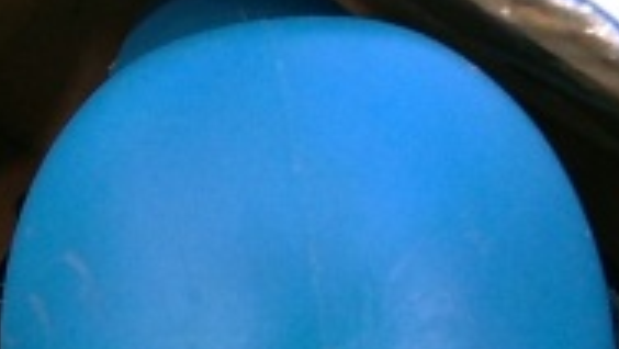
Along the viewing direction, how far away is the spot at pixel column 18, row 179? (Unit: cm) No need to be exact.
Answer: 20 cm
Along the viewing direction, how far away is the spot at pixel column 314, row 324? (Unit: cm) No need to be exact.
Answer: 6 cm
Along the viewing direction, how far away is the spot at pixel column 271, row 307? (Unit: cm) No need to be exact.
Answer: 6 cm
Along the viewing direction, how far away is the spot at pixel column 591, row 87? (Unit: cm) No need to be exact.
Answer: 7 cm
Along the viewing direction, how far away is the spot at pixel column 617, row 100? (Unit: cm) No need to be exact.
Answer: 7 cm
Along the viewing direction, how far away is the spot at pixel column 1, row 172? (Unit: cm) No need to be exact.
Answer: 19 cm
